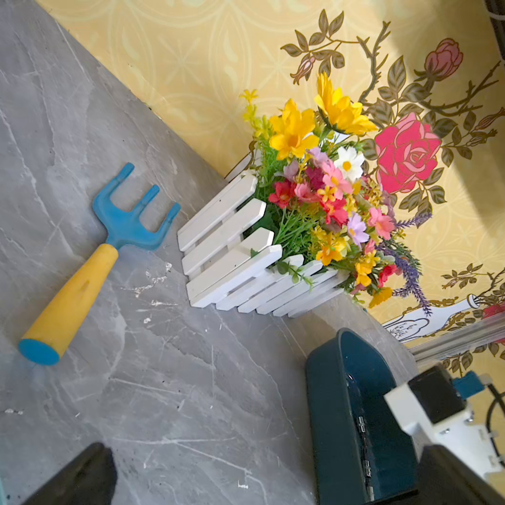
What's the depth to the yellow handle?
Options: 36.5 centimeters | 66.9 centimeters | 10.8 centimeters | 19.9 centimeters
Answer:
19.9 centimeters
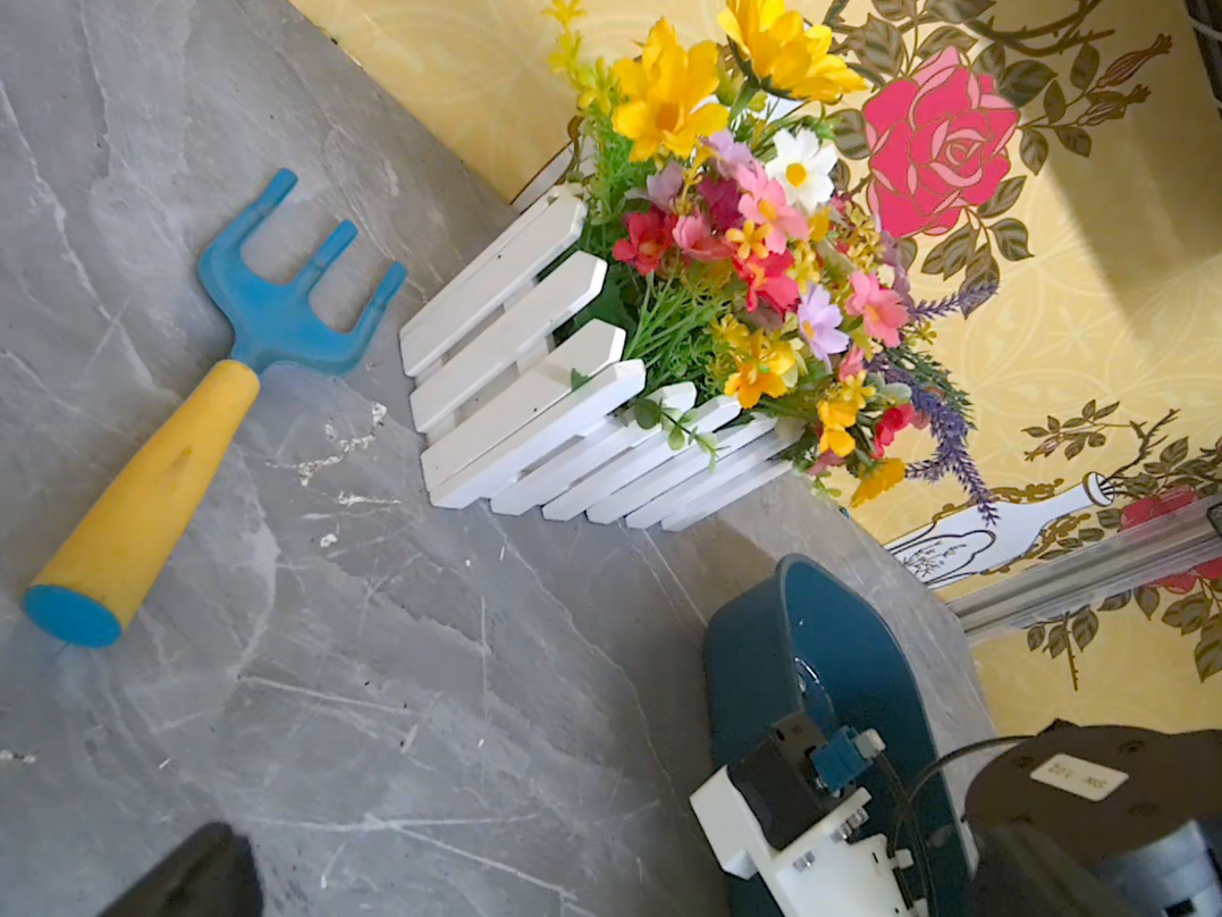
What's the depth to the yellow handle?
Options: 20.0 centimeters | 4.5 centimeters | 9.5 centimeters
Answer:
20.0 centimeters
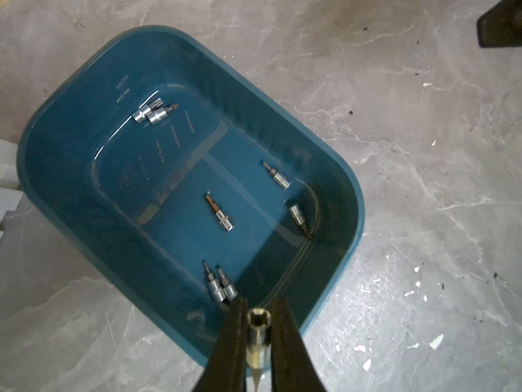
What's the depth to the dark teal storage box?
Options: 10.6 centimeters | 47.9 centimeters | 22.5 centimeters
Answer:
22.5 centimeters
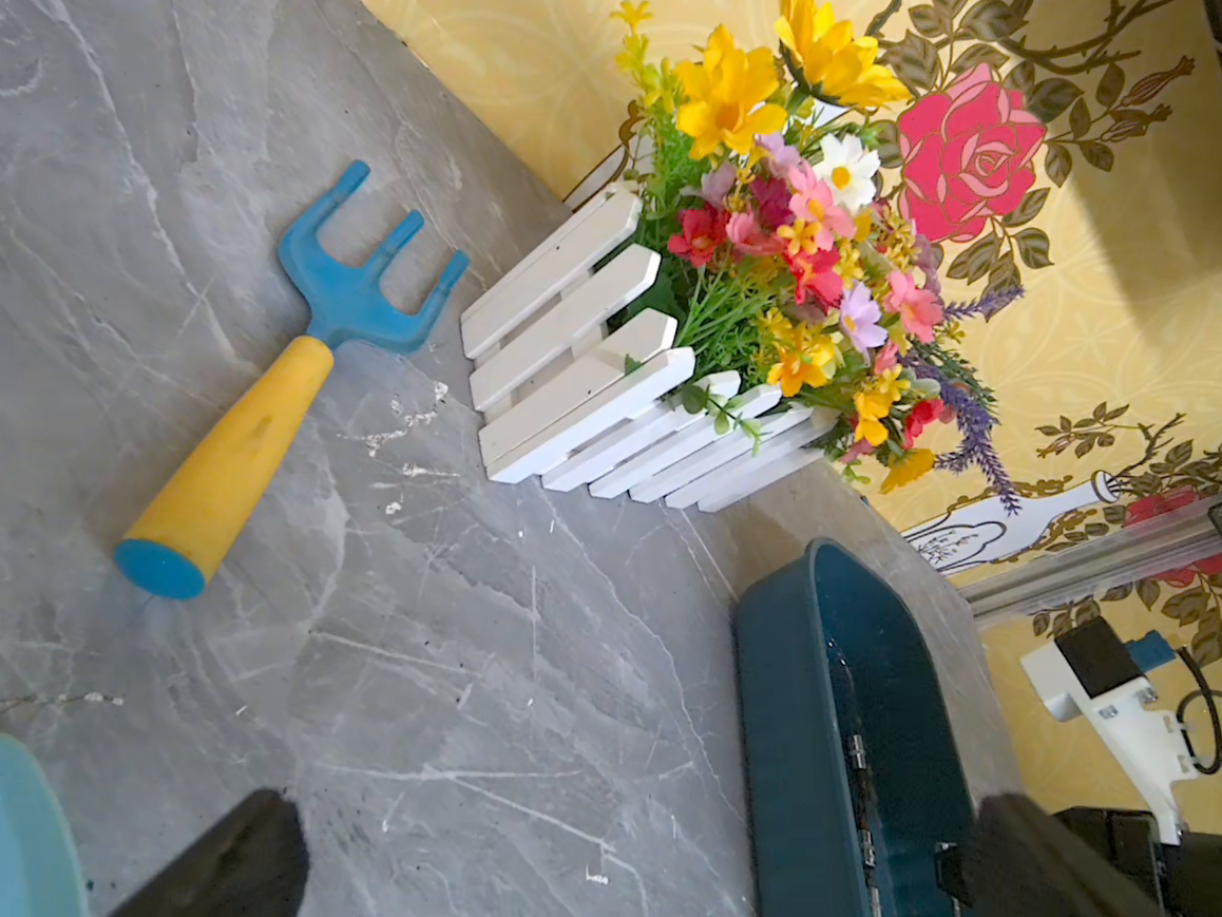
What's the depth to the yellow handle?
Options: 7.1 centimeters | 11.9 centimeters | 33.0 centimeters | 19.8 centimeters
Answer:
19.8 centimeters
